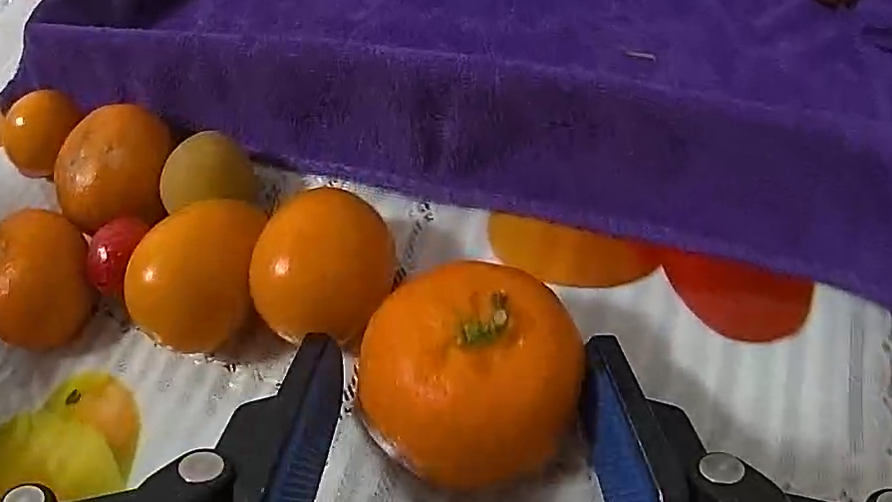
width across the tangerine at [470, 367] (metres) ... 0.040
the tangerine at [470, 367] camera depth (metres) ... 0.098
